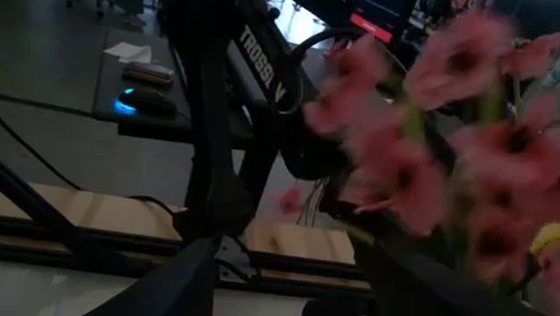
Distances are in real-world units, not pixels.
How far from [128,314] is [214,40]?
44.2 centimetres

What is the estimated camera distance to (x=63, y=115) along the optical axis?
95.45 inches

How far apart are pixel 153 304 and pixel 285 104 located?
34.9 centimetres

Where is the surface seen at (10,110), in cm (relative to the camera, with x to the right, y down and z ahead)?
(-157.5, -27.6, 231.1)

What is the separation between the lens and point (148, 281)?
75 mm

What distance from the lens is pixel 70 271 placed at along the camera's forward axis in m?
0.539

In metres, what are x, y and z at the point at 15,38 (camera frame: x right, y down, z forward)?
(-2.028, -0.918, 3.070)

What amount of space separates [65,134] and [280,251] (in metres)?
2.003

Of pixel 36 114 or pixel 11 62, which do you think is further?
pixel 11 62

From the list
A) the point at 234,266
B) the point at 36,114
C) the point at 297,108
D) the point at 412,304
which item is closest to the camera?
the point at 412,304

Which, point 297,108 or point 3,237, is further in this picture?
point 3,237

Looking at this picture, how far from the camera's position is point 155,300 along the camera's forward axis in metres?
0.068

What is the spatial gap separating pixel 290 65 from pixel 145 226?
0.392m

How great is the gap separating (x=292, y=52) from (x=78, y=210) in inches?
17.55

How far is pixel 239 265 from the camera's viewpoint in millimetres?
599

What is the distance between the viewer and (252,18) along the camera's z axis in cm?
43.7

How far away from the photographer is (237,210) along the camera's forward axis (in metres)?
0.513

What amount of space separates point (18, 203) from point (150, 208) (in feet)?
0.831

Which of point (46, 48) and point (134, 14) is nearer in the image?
point (46, 48)

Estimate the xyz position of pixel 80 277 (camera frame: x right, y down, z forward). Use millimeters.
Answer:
(-274, 164, 535)

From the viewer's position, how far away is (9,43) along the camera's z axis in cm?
298.1

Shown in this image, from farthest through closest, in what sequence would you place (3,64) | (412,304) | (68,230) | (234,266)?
(3,64) > (234,266) > (68,230) > (412,304)

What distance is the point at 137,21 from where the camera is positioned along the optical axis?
12.053 feet
